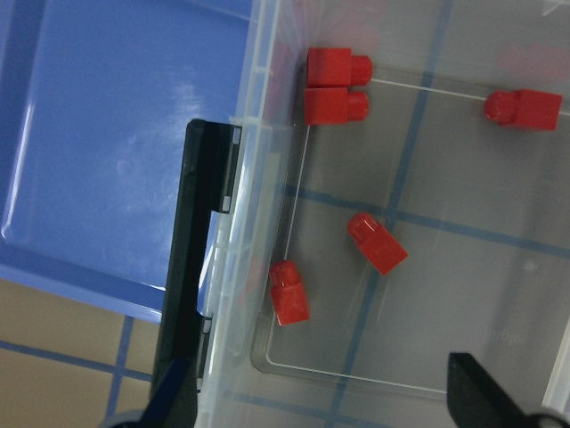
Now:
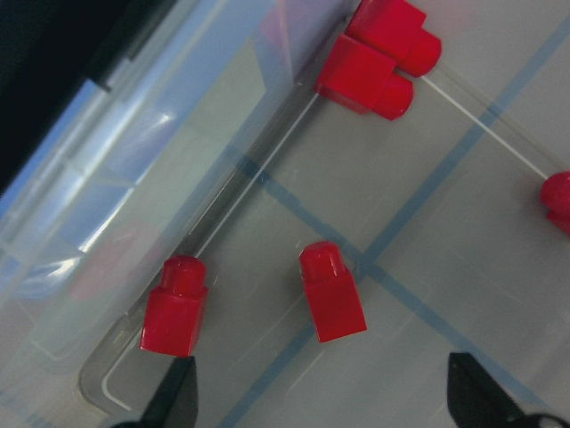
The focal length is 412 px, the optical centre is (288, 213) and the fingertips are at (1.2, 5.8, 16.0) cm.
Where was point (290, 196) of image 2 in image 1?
[324, 195]
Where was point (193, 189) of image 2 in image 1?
[267, 221]
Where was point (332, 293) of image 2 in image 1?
[377, 243]
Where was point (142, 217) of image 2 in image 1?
[254, 251]
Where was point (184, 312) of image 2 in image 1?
[295, 294]
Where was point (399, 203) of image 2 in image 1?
[395, 166]
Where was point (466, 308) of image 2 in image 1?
[475, 211]
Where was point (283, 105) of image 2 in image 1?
[292, 142]
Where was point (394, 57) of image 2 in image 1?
[344, 85]
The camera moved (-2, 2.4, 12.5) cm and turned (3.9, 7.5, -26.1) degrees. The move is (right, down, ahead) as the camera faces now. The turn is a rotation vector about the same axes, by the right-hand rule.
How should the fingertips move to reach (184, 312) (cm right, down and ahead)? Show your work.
Same point in image 1: (295, 294)
Lens distortion: small, but the point shifts too little to triangulate reliably
Depth ≈ 24.0 cm
Right of the camera = (x − centre x) × depth / focal length = (184 − 288) × 24.0 / 412 = -6.1 cm
Down from the camera = (y − centre y) × depth / focal length = (312 − 213) × 24.0 / 412 = 5.8 cm
From the fingertips = (right, down, depth) − fingertips = (-6.1, 5.8, 24.0) − (1.2, 5.8, 16.0) = (-7.3, 0.0, 8.0) cm
Would closing now pinch that exact spot? no
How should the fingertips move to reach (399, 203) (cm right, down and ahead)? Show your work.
Same point in image 1: (395, 166)
Lens distortion: small
Corrected for the turn = (395, 166) rotated by (-3.9, -7.5, 26.1) degrees = (344, 233)
Disparity in x = 344 − 399 = -55 px
Pixels from centre = 344 − 288 = 56 px
Depth = (focal length × move right − pixels from centre × move ahead) / disparity = (412 × (-2) − 56 × 12.5) / (-55) = (-824 − 700) / (-55) = -1524 / (-55) = 27.7 cm
Right of the camera = (x − centre x) × depth / focal length = (399 − 288) × 27.7 / 412 = 7.5 cm
Down from the camera = (y − centre y) × depth / focal length = (203 − 213) × 27.7 / 412 = -0.7 cm
From the fingertips = (right, down, depth) − fingertips = (7.5, -0.7, 27.7) − (1.2, 5.8, 16.0) = (6.3, -6.5, 11.7) cm
Would closing now pinch that exact spot? no
